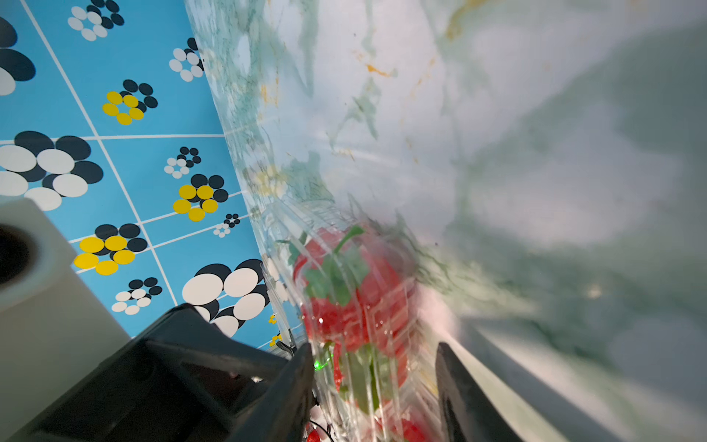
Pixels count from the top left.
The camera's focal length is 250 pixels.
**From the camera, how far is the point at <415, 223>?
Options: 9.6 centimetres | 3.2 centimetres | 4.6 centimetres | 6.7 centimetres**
9.6 centimetres

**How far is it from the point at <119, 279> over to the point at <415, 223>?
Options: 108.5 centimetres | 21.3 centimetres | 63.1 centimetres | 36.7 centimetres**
63.1 centimetres

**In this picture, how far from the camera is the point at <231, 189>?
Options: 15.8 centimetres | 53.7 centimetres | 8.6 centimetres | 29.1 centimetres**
53.7 centimetres

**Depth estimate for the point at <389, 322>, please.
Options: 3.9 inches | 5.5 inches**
3.9 inches

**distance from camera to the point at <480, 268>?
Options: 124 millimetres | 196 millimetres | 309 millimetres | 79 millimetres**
79 millimetres

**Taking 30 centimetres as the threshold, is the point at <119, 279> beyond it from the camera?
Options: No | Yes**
Yes

